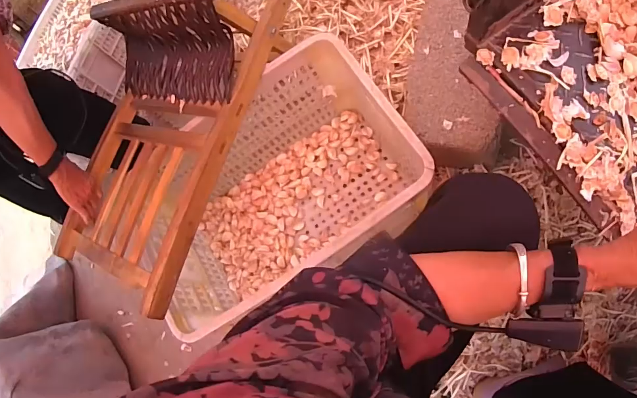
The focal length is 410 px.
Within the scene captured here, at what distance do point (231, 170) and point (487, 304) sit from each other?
0.658m

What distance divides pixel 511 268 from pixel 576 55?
30.1 cm

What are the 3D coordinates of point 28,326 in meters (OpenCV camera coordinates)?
(-0.673, 0.308, 0.728)

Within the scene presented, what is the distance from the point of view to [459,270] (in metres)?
0.294

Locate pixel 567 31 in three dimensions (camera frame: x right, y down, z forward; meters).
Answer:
(0.304, -0.203, 0.401)

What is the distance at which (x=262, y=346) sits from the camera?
0.713ft

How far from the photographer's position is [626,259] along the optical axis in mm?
237

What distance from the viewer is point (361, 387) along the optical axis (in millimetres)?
245

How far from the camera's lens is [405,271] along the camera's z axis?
12.16 inches

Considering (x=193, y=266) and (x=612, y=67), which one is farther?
(x=193, y=266)

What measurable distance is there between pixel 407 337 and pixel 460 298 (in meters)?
0.051

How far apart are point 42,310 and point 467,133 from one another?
97.4 cm

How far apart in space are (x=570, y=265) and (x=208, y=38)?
0.587 meters

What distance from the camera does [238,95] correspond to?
2.065 ft

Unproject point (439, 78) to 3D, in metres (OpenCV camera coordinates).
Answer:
(0.207, -0.208, 0.659)

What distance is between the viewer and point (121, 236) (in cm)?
61.8

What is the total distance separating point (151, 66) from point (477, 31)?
0.574m

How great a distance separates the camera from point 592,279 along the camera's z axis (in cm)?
25.4

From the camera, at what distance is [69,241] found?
0.637 meters
